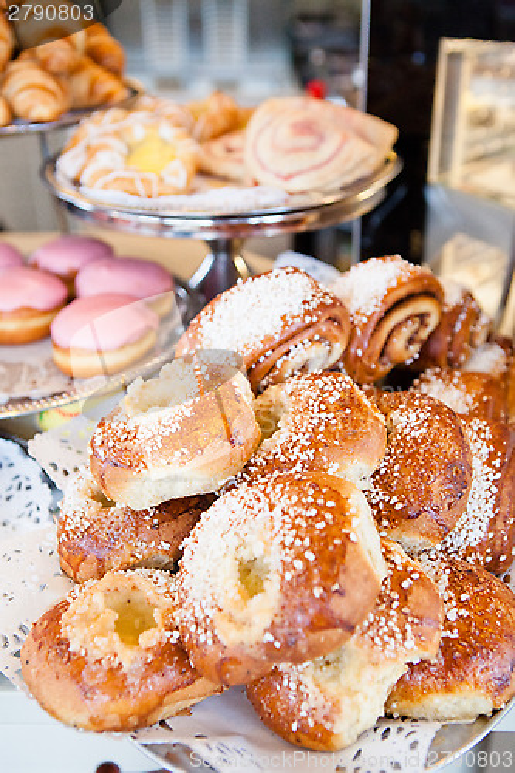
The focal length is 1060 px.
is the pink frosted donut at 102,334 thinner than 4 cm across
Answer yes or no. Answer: no
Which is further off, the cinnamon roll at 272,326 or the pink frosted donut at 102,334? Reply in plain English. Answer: That's the pink frosted donut.
